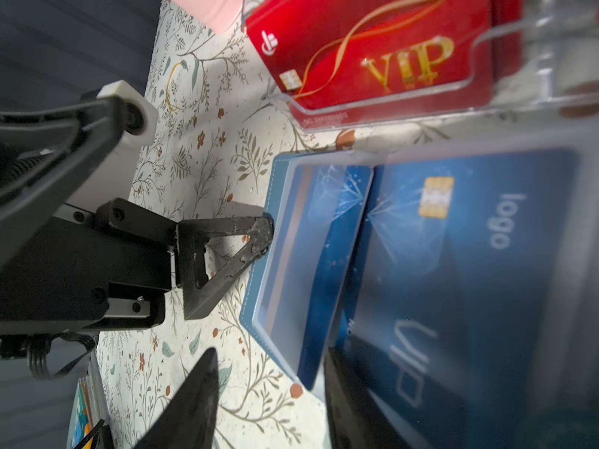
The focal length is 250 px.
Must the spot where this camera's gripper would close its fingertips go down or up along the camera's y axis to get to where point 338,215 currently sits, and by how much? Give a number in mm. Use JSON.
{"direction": "up", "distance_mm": 52}

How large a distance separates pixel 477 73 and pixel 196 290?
0.17m

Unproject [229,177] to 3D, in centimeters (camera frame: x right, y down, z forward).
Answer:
(-5.8, -3.6, 20.0)

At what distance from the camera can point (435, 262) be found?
7.3 centimetres

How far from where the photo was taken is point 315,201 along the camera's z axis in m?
0.12

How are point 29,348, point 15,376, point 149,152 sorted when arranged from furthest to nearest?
1. point 15,376
2. point 149,152
3. point 29,348

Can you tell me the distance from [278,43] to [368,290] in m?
0.10

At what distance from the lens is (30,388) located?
43.1cm

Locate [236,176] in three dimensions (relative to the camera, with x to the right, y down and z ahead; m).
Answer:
(-0.051, -0.036, 0.194)

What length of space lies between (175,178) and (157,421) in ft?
0.88

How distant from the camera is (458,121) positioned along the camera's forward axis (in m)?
0.10

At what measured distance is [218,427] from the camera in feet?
0.56

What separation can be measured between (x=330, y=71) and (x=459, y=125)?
0.172ft

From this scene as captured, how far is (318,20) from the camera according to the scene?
0.09 m

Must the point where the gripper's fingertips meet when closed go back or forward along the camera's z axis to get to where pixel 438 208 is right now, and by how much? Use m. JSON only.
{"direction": "back", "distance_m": 0.020}

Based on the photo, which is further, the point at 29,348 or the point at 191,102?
the point at 191,102

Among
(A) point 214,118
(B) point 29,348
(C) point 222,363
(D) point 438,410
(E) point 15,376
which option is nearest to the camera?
(D) point 438,410

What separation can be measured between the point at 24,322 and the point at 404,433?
13.3 centimetres

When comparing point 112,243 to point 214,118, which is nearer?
point 112,243

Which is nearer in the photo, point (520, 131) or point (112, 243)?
point (520, 131)

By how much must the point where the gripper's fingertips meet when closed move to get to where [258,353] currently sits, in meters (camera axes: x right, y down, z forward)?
(-0.014, 0.025, 0.058)

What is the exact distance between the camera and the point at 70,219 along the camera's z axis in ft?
0.41

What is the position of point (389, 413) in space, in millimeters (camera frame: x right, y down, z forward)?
(25, 51, 77)

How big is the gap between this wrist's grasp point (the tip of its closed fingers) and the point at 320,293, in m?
0.03

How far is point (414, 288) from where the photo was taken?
0.252 feet

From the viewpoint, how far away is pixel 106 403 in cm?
36.3

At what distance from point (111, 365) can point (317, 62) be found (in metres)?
0.49
